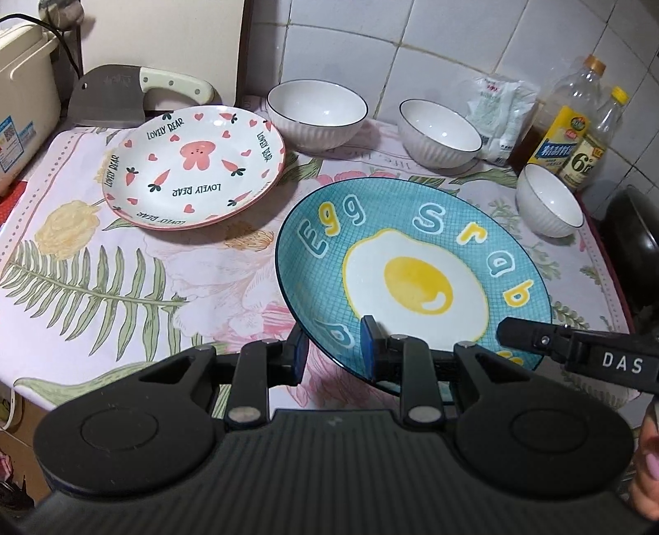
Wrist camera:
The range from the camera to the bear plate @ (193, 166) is 30.2 centimetres.
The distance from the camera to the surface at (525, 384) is 6.2 centimetres.
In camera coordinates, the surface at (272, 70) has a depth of 37.4 centimetres.
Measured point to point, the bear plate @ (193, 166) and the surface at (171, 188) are 3.8 centimetres apart.
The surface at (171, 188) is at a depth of 28.0 centimetres.
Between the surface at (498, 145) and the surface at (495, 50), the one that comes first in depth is the surface at (495, 50).
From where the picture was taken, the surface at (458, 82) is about 37.2 centimetres away.
